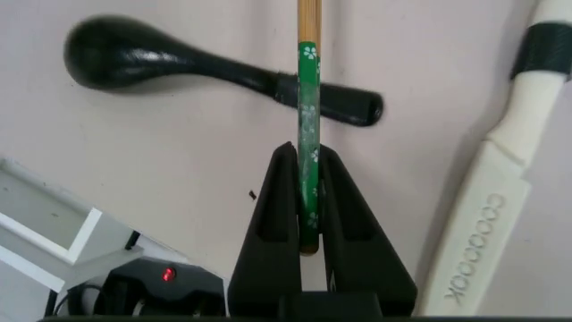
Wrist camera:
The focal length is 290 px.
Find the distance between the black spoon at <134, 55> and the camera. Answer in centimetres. 13.8 cm
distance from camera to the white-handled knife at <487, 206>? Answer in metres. 0.141 m
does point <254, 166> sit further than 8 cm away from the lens Yep
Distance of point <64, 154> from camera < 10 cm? Nope
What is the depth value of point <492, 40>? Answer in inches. 6.3 in
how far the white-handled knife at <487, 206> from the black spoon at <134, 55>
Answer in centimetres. 18.6 cm
